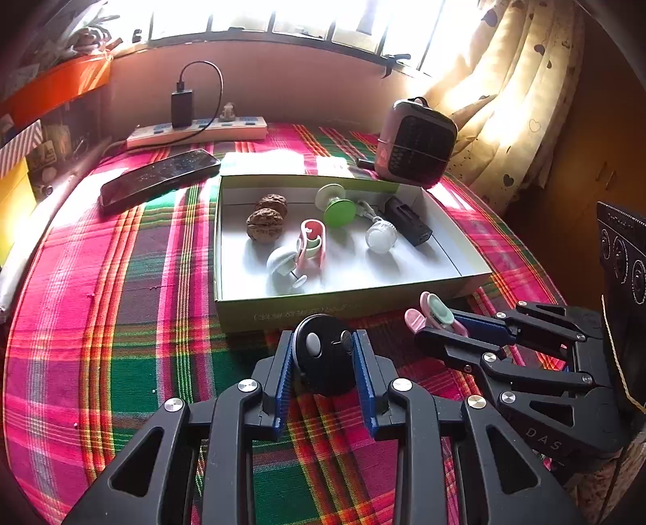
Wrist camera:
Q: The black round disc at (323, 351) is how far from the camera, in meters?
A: Maybe 0.11 m.
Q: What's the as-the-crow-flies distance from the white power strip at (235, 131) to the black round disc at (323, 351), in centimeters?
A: Looks like 40 cm.
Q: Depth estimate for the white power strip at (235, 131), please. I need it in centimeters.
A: Approximately 35 cm.
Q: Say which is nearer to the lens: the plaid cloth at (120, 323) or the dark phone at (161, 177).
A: That would be the plaid cloth.
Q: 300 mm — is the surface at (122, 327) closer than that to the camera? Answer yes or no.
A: yes
